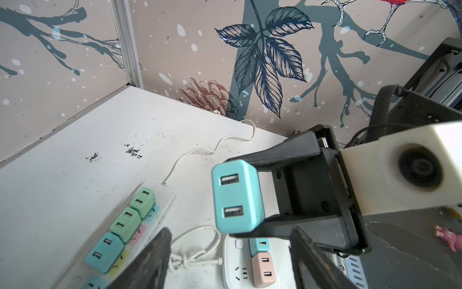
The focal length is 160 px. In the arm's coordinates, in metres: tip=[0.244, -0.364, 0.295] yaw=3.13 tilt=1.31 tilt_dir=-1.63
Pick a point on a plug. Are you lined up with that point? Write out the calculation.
Plug: at (236, 197)
Where the gripper would land, going straight down: (227, 238)
Gap right in the image ≈ 0.004 m
Gap up in the image ≈ 0.018 m
Image right, in the arm's axes = (cos(yaw), sin(yaw)) = (cos(3.13), sin(3.13)) = (-1.000, 0.012)
Image up, in the arm's axes = (-sin(yaw), cos(yaw)) = (-0.012, -1.000)
Move = gap right × image right + gap up × image up = 0.004 × (-1.000, 0.012) + 0.018 × (-0.012, -1.000) = (-0.004, -0.018) m
Goal = tip + move = (0.244, -0.364) + (-0.004, -0.018) = (0.240, -0.382) m
Distance to move = √((-0.004)² + (-0.018)²) = 0.018 m
Lined up (within 0.02 m)? 0.018 < 0.02, so yes
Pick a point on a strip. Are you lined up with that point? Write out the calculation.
Strip: at (167, 197)
Where the gripper would land, going straight down: (227, 238)
Gap right in the image ≈ -0.095 m
Gap up in the image ≈ 0.154 m
Image right, in the arm's axes = (cos(yaw), sin(yaw)) = (cos(3.13), sin(3.13)) = (-1.000, 0.012)
Image up, in the arm's axes = (-sin(yaw), cos(yaw)) = (-0.012, -1.000)
Move = gap right × image right + gap up × image up = -0.095 × (-1.000, 0.012) + 0.154 × (-0.012, -1.000) = (0.093, -0.155) m
Goal = tip + move = (0.244, -0.364) + (0.093, -0.155) = (0.337, -0.519) m
Distance to move = √(0.093² + (-0.155)²) = 0.181 m
Lined up (within 0.02 m)? 0.181 ≥ 0.02, so no
